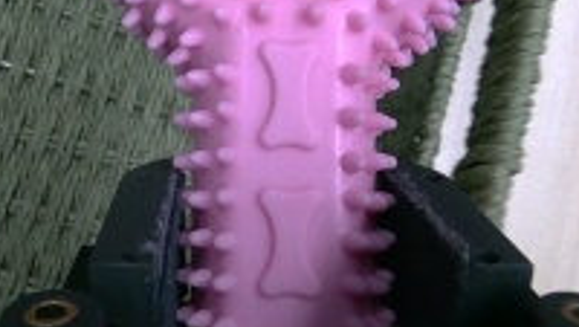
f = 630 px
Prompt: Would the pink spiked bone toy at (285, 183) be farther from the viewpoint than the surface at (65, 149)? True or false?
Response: false

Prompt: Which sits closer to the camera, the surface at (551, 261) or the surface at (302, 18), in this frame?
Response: the surface at (302, 18)

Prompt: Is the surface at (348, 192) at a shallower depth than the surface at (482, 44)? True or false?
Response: true

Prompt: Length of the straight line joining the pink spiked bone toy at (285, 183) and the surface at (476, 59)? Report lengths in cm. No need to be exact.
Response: about 21 cm

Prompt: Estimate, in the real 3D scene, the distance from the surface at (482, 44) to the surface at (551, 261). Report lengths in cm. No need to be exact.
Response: about 9 cm

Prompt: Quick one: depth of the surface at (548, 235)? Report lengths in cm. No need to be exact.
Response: about 26 cm

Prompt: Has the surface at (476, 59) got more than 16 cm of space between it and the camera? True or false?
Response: true

